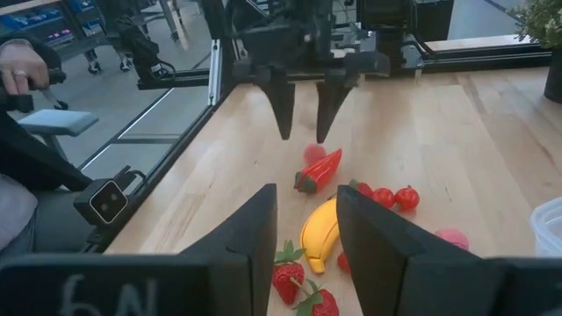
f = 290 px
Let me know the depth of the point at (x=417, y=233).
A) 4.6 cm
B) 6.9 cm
B)
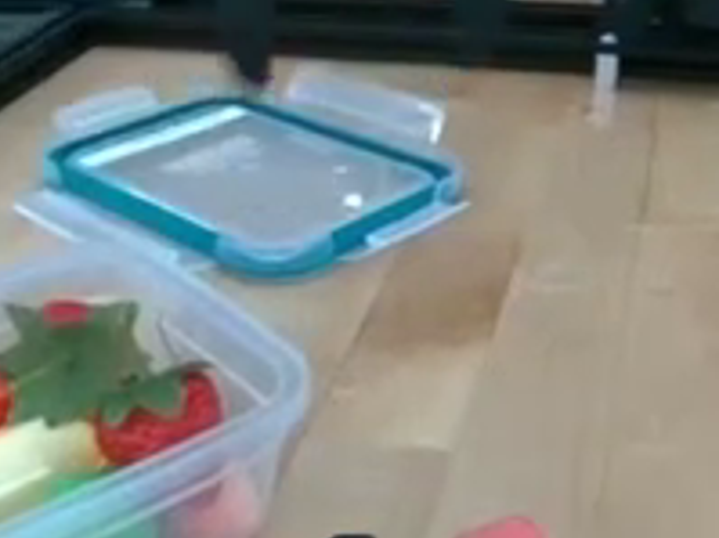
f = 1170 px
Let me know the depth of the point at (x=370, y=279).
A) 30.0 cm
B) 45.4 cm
B)
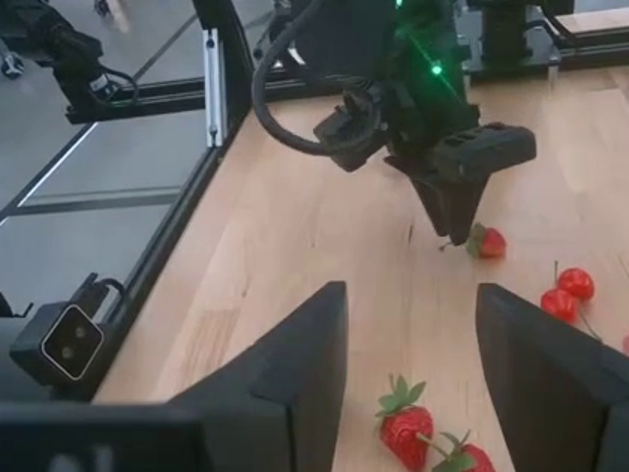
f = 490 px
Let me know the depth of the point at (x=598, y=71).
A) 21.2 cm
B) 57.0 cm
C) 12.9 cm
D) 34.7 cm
B)
